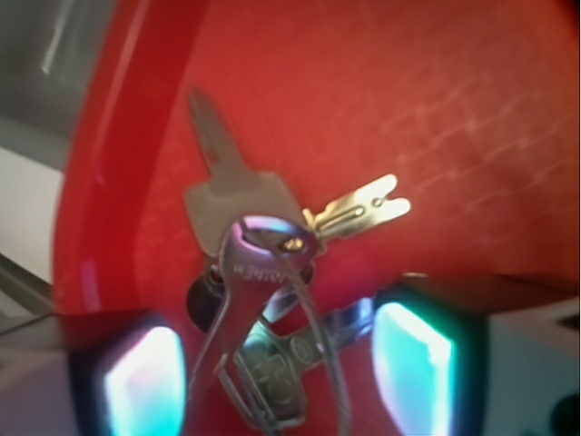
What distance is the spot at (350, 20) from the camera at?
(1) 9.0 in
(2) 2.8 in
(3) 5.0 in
(2) 2.8 in
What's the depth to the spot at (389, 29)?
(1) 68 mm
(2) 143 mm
(1) 68 mm
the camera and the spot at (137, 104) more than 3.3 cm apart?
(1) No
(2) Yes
(2) Yes
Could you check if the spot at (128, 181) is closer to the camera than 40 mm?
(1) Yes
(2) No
(2) No
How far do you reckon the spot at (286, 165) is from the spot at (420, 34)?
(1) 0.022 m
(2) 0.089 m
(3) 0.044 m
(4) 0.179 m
(3) 0.044 m
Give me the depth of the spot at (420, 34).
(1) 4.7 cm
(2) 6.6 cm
(2) 6.6 cm
